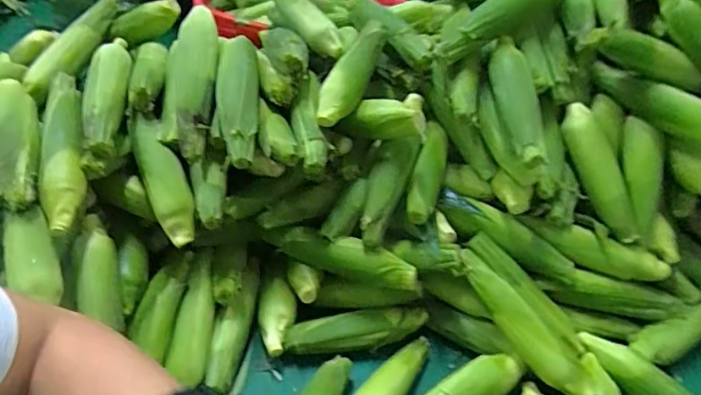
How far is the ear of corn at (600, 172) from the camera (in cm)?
77.5
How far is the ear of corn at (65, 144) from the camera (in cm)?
69.8
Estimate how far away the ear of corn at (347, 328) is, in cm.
75.6
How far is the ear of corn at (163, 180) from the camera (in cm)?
72.8
